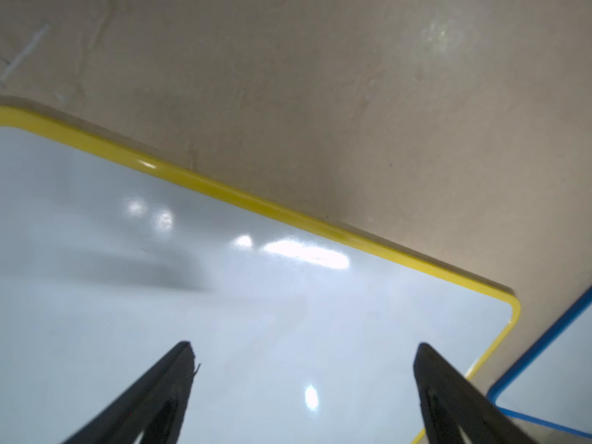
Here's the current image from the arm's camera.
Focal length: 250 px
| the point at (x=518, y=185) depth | 131 millimetres |
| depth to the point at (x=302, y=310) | 138 millimetres |
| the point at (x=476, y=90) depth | 108 millimetres |
